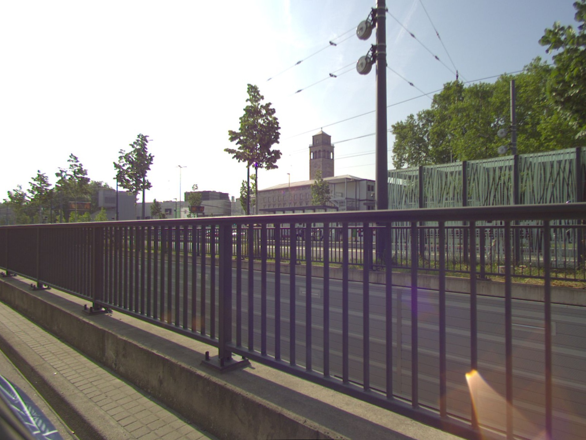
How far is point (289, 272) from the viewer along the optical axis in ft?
32.8

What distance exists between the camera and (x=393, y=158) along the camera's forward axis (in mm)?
53880

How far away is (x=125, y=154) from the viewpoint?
20.6 meters

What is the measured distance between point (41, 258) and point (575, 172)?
10.3 metres

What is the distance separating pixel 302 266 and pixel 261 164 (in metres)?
4.83

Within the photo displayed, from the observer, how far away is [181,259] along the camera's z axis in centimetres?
1393

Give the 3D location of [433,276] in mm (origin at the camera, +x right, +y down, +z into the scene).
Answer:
(2816, 1095, 7168)

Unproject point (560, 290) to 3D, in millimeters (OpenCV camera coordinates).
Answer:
(4245, 1092, 5592)

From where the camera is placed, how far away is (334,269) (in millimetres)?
8896

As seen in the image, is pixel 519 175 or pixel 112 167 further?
pixel 112 167

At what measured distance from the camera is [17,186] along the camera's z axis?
4124 centimetres

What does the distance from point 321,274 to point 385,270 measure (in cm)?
160

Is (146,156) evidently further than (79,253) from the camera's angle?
Yes

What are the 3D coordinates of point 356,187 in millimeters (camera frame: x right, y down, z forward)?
(9285, -4548, 52428)

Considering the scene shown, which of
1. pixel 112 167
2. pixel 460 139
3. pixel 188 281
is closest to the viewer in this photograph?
pixel 188 281

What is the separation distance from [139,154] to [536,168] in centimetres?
1810

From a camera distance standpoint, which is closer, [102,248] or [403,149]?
[102,248]

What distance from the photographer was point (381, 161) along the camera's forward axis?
989 centimetres

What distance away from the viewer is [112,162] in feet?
66.1

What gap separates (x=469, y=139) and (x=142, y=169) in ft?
107

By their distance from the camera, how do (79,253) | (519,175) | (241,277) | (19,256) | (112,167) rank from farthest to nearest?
1. (112,167)
2. (241,277)
3. (519,175)
4. (19,256)
5. (79,253)

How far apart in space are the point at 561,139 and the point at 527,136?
3.12m

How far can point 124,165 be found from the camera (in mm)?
19532
